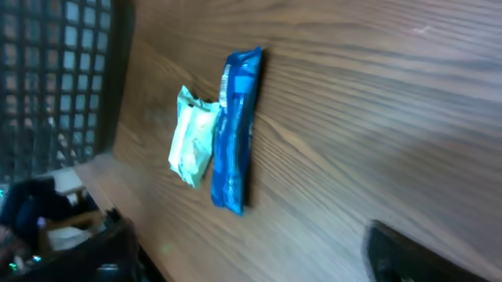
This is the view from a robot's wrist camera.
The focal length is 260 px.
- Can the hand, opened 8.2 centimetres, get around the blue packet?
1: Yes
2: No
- 1
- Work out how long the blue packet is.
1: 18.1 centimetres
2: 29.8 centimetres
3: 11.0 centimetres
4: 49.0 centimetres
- 1
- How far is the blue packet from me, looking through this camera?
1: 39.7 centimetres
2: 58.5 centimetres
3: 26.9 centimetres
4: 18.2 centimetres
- 3
